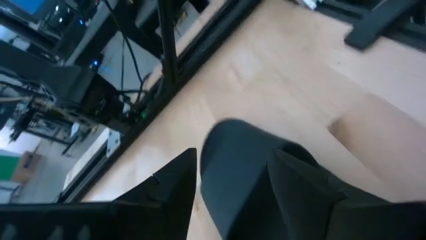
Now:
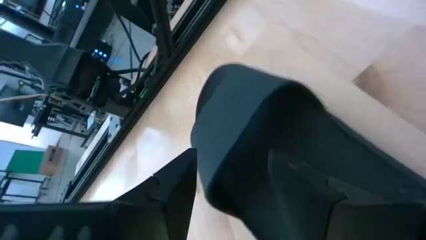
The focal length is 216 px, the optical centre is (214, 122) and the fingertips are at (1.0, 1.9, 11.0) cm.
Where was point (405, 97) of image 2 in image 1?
[362, 146]
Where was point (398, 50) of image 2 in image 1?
[359, 109]
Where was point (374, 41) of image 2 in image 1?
[343, 99]
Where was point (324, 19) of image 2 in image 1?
[307, 72]
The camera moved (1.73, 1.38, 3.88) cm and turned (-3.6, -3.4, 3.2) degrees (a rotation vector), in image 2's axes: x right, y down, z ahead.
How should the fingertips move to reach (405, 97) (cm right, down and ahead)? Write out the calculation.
Match in image 1: (362, 146)
Lens distortion: small
With the camera's turn undone = (362, 146) rotated by (3.6, 3.4, -3.2) degrees = (382, 124)
Disparity in y = 124 - 97 = 27 px
Pixels from centre = 124 - 122 = 2 px
Depth = (focal length × move down - pixels from centre × move ahead) / disparity = (216 × 1.38 - 2 × 3.88) / 27 = (298.08 - 7.76) / 27 = 290.32 / 27 = 10.8 cm
Right of the camera = (x - centre x) × depth / focal length = (405 - 214) × 10.8 / 216 = 9.6 cm
Down from the camera = (y - centre y) × depth / focal length = (97 - 122) × 10.8 / 216 = -1.2 cm
From the fingertips = (right, down, depth) - fingertips = (9.6, -1.2, 10.8) - (1.0, 1.9, 11.0) = (8.6, -3.1, -0.2) cm
Would closing now pinch that exact spot? no
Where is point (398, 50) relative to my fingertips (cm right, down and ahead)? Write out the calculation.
Match in image 1: (359, 109)
Lens distortion: small
With the camera's turn undone = (359, 109) rotated by (3.6, 3.4, -3.2) degrees = (378, 86)
Disparity in y = 86 - 50 = 36 px
Pixels from centre = 86 - 122 = -36 px
Depth = (focal length × move down - pixels from centre × move ahead) / disparity = (216 × 1.38 - (-36) × 3.88) / 36 = (298.08 - (-139.68)) / 36 = 437.76 / 36 = 12.2 cm
Right of the camera = (x - centre x) × depth / focal length = (398 - 214) × 12.2 / 216 = 10.4 cm
Down from the camera = (y - centre y) × depth / focal length = (50 - 122) × 12.2 / 216 = -4.1 cm
From the fingertips = (right, down, depth) - fingertips = (10.4, -4.1, 12.2) - (1.0, 1.9, 11.0) = (9.4, -6.0, 1.2) cm
Would closing now pinch that exact spot? no
